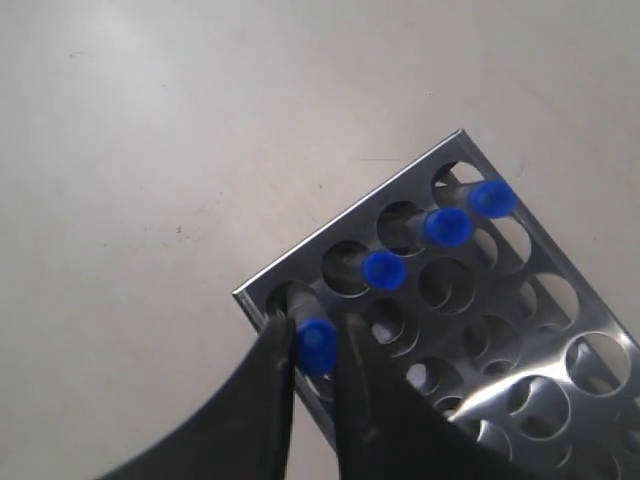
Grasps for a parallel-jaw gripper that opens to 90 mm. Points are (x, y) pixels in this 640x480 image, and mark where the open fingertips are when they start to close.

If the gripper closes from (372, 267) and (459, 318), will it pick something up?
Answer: No

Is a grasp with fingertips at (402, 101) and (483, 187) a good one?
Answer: No

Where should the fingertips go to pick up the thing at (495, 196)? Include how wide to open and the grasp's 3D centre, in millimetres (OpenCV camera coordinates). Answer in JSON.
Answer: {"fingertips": [[413, 184], [493, 261]], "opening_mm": 39, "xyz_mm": [48, 1, 175]}

